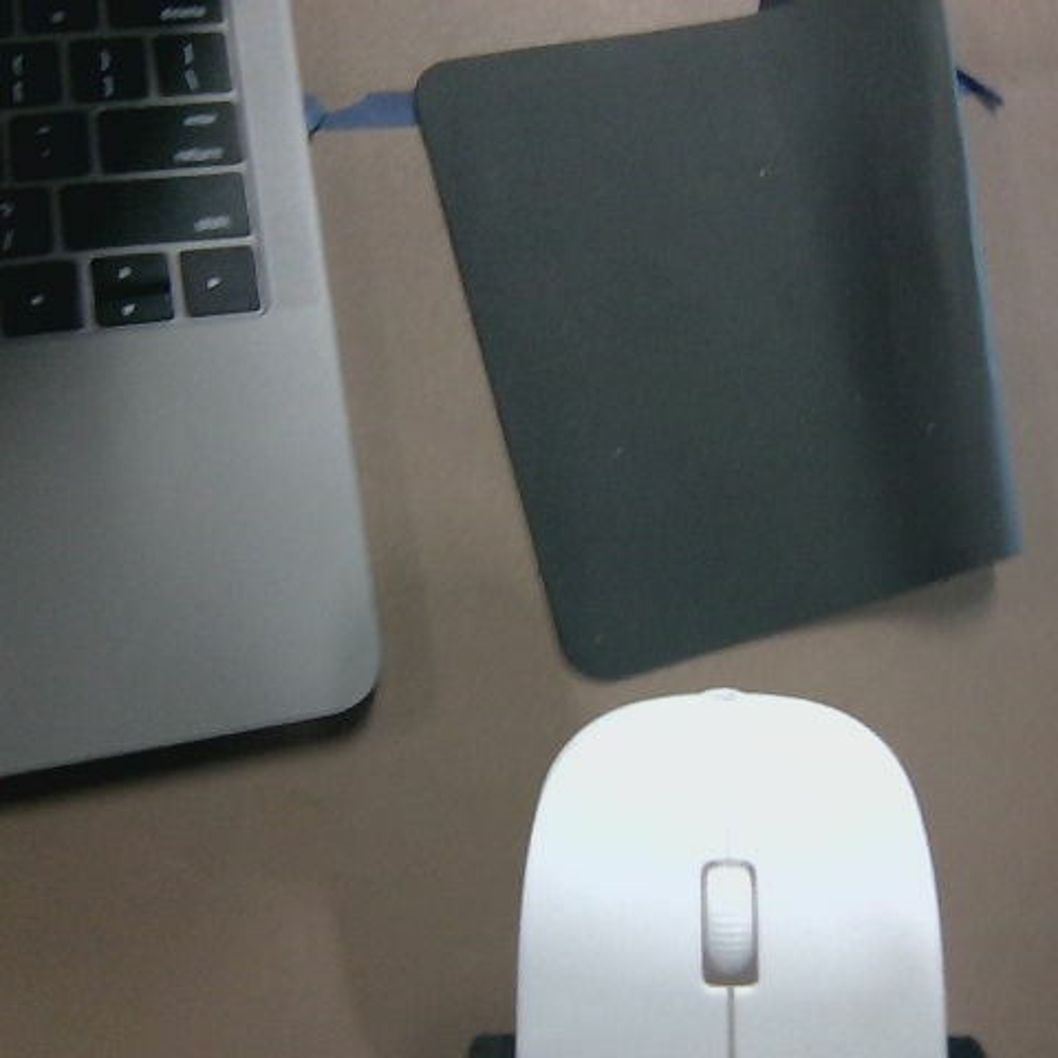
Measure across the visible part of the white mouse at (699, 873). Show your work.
True size ≈ 5.2 cm
Opposite edges: (525, 873), (931, 873)
Size in the image = 931 - 525 = 406 px
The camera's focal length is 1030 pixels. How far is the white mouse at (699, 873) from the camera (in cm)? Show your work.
Distance = focal length × true size / size in the image = 1030 × 5.2 / 406 = 13.2 cm
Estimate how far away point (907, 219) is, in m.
0.271
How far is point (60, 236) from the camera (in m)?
0.240
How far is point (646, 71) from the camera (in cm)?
27.9
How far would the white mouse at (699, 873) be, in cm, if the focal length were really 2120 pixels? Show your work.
Distance = focal length × true size / size in the image = 2120 × 5.2 / 406 = 27.2 cm
